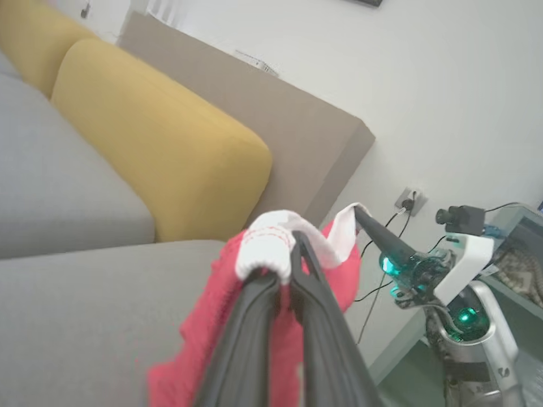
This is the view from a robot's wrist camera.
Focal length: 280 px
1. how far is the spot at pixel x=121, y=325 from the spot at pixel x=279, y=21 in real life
1495 millimeters
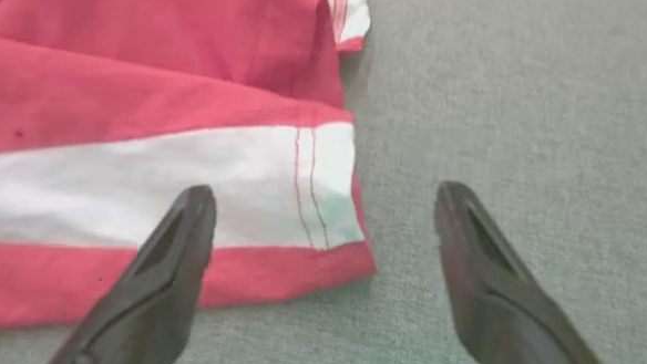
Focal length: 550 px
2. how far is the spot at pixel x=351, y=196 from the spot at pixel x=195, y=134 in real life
54 millimeters
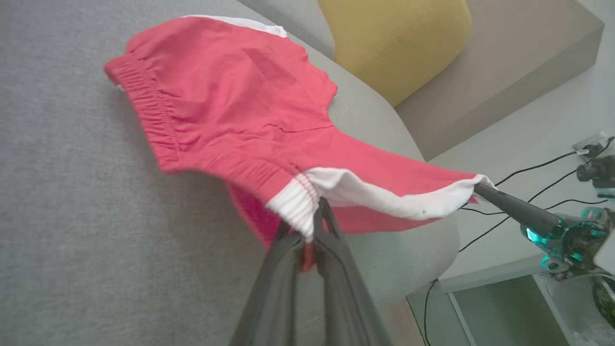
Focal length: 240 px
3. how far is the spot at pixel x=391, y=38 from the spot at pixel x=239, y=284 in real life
783 millimeters
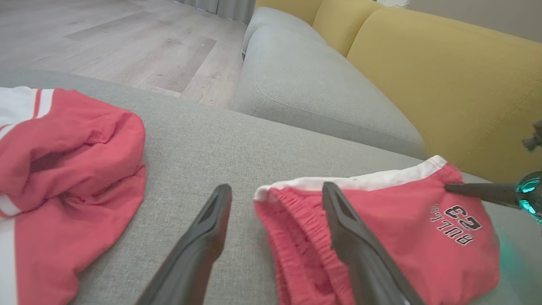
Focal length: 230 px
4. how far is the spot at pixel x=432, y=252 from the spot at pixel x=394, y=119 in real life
581 millimeters
